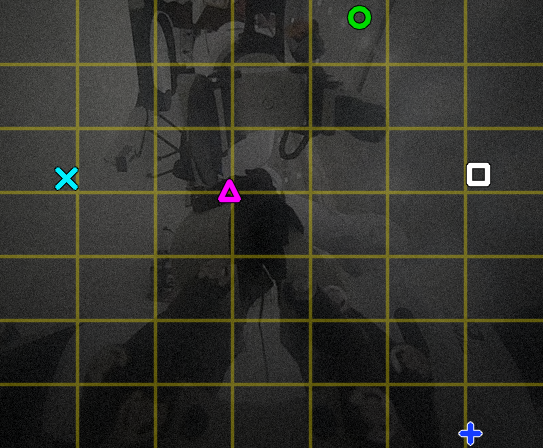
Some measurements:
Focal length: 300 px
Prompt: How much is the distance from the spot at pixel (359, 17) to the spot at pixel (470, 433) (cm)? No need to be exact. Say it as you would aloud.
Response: six hundred eighty-five centimetres

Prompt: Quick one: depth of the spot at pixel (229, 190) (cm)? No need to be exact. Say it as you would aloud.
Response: thirteen centimetres

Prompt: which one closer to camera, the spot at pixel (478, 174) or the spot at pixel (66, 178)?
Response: the spot at pixel (66, 178)

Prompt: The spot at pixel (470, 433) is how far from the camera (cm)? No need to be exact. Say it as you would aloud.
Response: thirty-five centimetres

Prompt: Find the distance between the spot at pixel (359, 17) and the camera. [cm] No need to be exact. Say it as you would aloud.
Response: five hundred fifty-six centimetres

